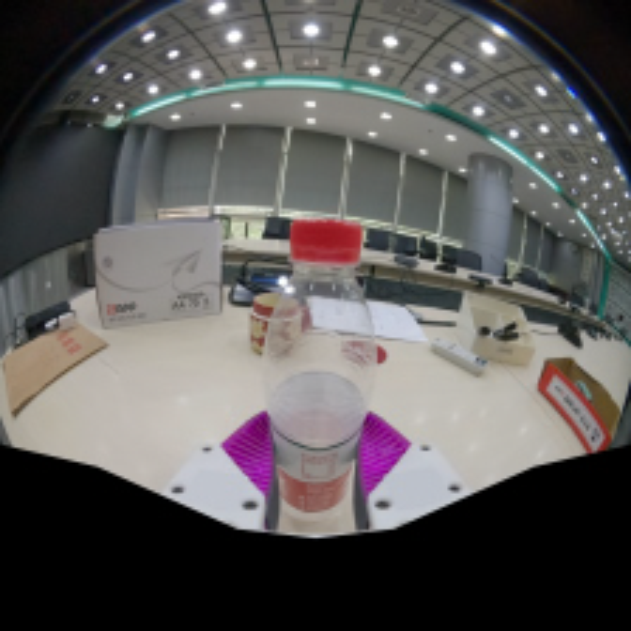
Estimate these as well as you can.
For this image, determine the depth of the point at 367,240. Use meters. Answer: 4.800 meters
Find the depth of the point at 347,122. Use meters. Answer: 3.526 meters
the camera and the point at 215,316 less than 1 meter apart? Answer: yep
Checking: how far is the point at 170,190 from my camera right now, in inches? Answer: 159.9 inches
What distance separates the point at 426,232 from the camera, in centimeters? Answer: 554.4 centimeters
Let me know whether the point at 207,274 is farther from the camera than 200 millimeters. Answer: yep
